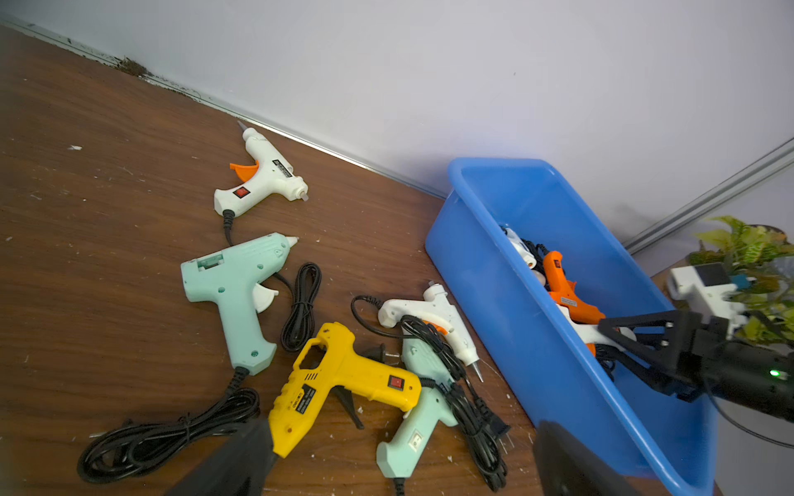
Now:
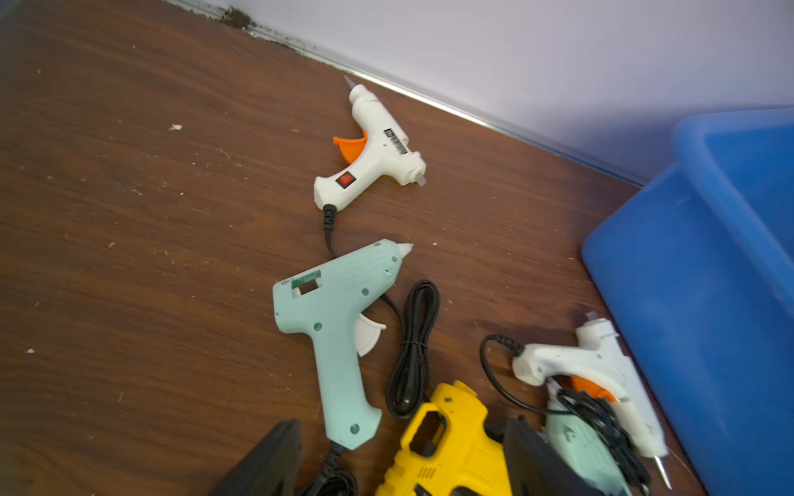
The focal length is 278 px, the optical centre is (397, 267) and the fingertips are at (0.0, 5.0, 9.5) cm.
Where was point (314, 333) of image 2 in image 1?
[218, 295]
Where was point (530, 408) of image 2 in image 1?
[386, 334]
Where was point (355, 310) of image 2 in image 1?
[253, 280]
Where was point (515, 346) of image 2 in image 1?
[377, 302]
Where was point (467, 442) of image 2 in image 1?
[340, 355]
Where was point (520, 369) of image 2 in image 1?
[382, 317]
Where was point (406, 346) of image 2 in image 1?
[296, 306]
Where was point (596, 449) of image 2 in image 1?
[431, 357]
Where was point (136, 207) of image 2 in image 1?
[35, 209]
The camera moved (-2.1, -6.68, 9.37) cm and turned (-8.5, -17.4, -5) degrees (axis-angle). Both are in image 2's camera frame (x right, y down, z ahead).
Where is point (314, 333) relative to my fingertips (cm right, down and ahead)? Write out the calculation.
Same point in image 1: (218, 295)
Lens distortion: small
Corrected for the turn = (218, 295) rotated by (8.5, 17.4, 5) degrees = (321, 242)
Shift in y = 242 - 333 = -91 px
Pixels from centre = 242 - 267 = -25 px
Depth = (focal length * move down - pixels from centre * move ahead) / shift = (278 * (-6.68) - (-25) * 9.37) / (-91) = (-1857.04 - (-234.25)) / (-91) = -1622.79 / (-91) = 17.8 cm
Right of the camera ≈ -5.3 cm
Down from the camera ≈ 3.9 cm
Offset = (right, down, depth) - fingertips = (-5.3, 3.9, 17.8) - (0.0, 5.0, 9.5) = (-5.3, -1.1, 8.3) cm
Between the fingers? no
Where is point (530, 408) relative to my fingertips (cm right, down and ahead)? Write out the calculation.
Same point in image 1: (386, 334)
Lens distortion: small
Corrected for the turn = (386, 334) rotated by (8.5, 17.4, 5) degrees = (467, 295)
Shift in y = 295 - 408 = -113 px
Pixels from centre = 295 - 267 = 28 px
Depth = (focal length * move down - pixels from centre * move ahead) / shift = (278 * (-6.68) - 28 * 9.37) / (-113) = (-1857.04 - 262.36) / (-113) = -2119.4 / (-113) = 18.8 cm
Right of the camera ≈ 9.0 cm
Down from the camera ≈ 8.8 cm
Offset = (right, down, depth) - fingertips = (9.0, 8.8, 18.8) - (0.0, 5.0, 9.5) = (9.0, 3.8, 9.3) cm
Between the fingers? no
